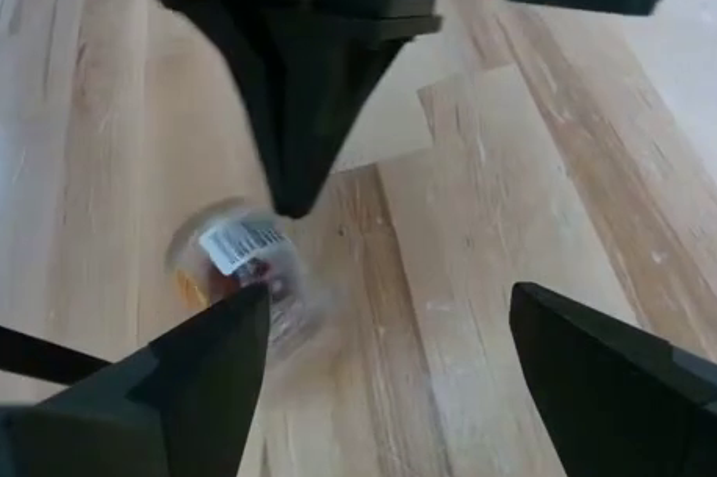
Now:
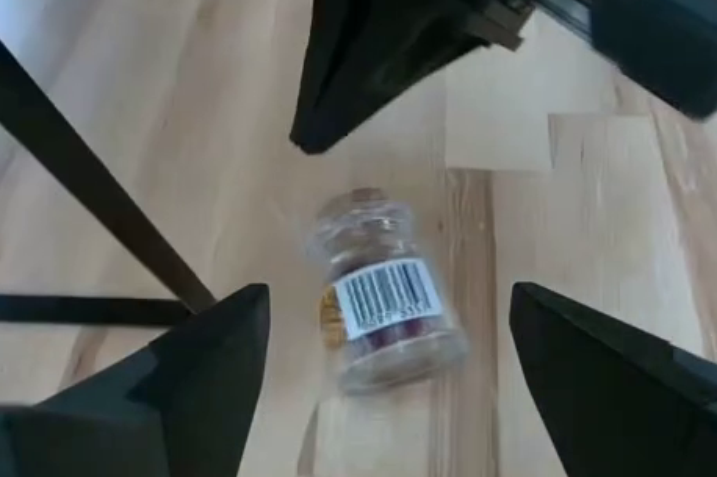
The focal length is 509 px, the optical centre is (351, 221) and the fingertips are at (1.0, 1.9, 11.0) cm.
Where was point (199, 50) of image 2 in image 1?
[80, 135]
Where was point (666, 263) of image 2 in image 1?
[561, 202]
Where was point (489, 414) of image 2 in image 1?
[427, 402]
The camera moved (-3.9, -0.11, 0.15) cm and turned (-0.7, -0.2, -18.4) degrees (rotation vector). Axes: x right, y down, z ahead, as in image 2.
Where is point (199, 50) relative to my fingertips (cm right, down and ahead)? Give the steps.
Match in image 1: (80, 135)
Lens distortion: small
Corrected for the turn = (80, 135) rotated by (0.7, 0.2, 18.4) degrees = (123, 48)
Shift in x = 123 - 199 = -76 px
Pixels from centre = 123 - 351 = -228 px
Depth = (focal length * move right - pixels from centre * move ahead) / shift = (509 * (-3.9) - (-228) * 0.15) / (-76) = (-1985.1 - (-34.2)) / (-76) = -1950.9 / (-76) = 25.7 cm
Right of the camera = (x - centre x) * depth / focal length = (199 - 351) * 25.7 / 509 = -7.7 cm
Down from the camera = (y - centre y) * depth / focal length = (50 - 221) * 25.7 / 509 = -8.6 cm
Offset = (right, down, depth) - fingertips = (-7.7, -8.6, 25.7) - (1.0, 1.9, 11.0) = (-8.7, -10.5, 14.7) cm
Would the fingertips close on that exact spot? no
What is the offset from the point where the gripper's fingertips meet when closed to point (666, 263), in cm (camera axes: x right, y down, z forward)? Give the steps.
Match in image 1: (561, 202)
Lens distortion: small
Corrected for the turn = (561, 202) rotated by (0.7, 0.2, 18.4) degrees = (559, 263)
Shift in x = 559 - 666 = -107 px
Pixels from centre = 559 - 351 = 208 px
Depth = (focal length * move right - pixels from centre * move ahead) / shift = (509 * (-3.9) - 208 * 0.15) / (-107) = (-1985.1 - 31.2) / (-107) = -2016.3 / (-107) = 18.8 cm
Right of the camera = (x - centre x) * depth / focal length = (666 - 351) * 18.8 / 509 = 11.6 cm
Down from the camera = (y - centre y) * depth / focal length = (263 - 221) * 18.8 / 509 = 1.6 cm
Offset = (right, down, depth) - fingertips = (11.6, 1.6, 18.8) - (1.0, 1.9, 11.0) = (10.6, -0.3, 7.8) cm
Would the fingertips close on that exact spot? no
